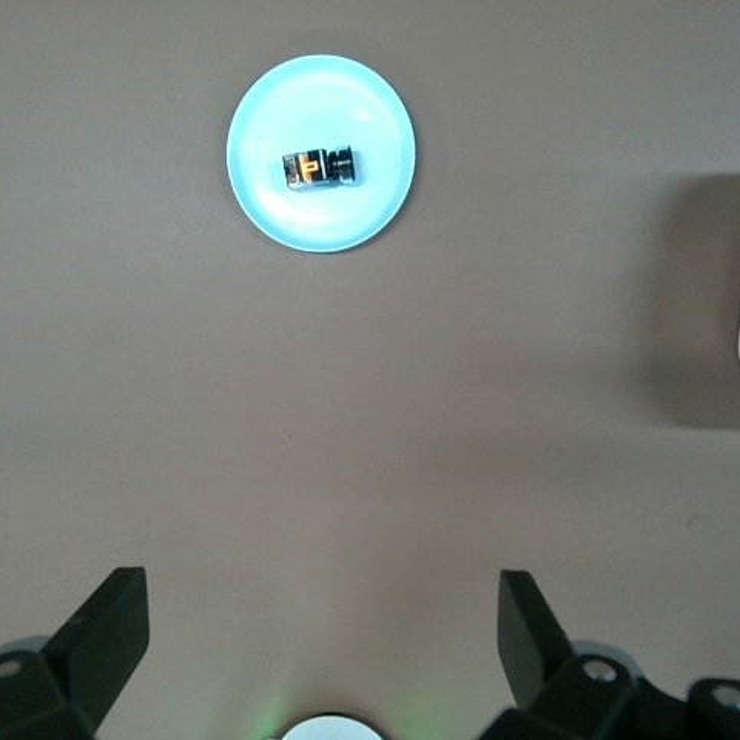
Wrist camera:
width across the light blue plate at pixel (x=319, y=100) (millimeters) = 186
